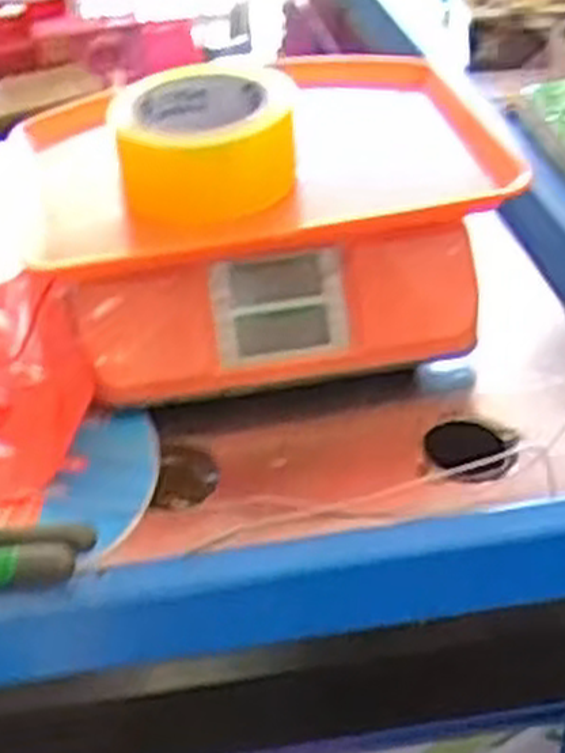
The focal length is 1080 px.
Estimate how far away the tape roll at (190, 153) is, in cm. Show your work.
Edge pixels: (107, 120), (294, 120)
Actual size ~ 11.8 cm
Apparent size = 294 - 107 = 187 px
Depth = focal length * actual size / apparent size = 1080 * 11.8 / 187 = 68.1 cm
